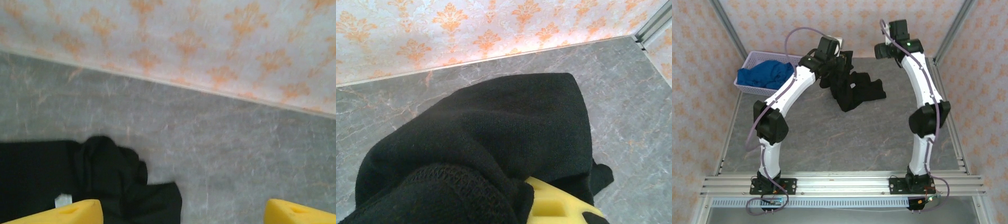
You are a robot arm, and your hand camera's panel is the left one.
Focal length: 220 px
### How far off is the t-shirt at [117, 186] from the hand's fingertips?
Approximately 0.24 meters

